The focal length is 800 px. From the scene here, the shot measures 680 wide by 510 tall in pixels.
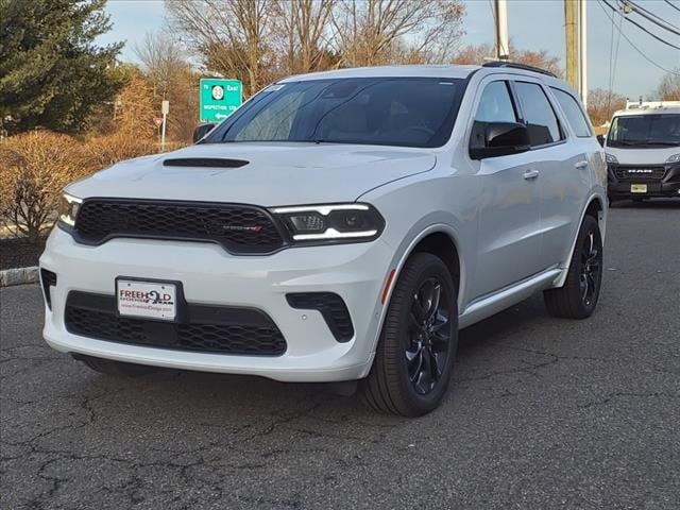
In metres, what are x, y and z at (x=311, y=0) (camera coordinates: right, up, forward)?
(-0.82, 7.40, 23.14)

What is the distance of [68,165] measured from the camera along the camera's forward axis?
9016 millimetres

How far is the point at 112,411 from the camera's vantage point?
4062mm

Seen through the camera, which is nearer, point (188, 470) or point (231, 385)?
point (188, 470)

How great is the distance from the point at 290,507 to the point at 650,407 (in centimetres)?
211

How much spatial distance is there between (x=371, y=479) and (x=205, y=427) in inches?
38.7

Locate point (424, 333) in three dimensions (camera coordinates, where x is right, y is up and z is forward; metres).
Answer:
(0.41, -0.38, 3.90)

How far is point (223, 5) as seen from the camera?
25031mm

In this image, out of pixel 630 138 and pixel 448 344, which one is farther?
pixel 630 138

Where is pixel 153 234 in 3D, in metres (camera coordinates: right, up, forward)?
(-0.83, 0.09, 3.54)

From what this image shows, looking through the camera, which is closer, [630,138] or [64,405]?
[64,405]

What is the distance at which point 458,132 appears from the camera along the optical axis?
14.3 feet

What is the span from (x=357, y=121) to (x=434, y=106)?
453mm

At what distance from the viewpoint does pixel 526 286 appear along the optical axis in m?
5.11

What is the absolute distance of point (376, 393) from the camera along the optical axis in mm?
3695

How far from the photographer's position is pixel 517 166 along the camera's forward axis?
4.81 metres

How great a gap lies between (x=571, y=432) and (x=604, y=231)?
10.7ft

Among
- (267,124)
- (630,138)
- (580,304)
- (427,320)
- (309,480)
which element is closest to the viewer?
(309,480)

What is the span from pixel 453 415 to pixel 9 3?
55.4ft

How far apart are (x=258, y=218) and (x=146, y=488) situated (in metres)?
1.18

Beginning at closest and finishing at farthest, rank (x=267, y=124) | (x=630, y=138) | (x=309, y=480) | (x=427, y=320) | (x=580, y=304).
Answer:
(x=309, y=480) < (x=427, y=320) < (x=267, y=124) < (x=580, y=304) < (x=630, y=138)

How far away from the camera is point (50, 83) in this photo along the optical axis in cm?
1938

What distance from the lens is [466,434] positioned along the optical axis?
3719 mm
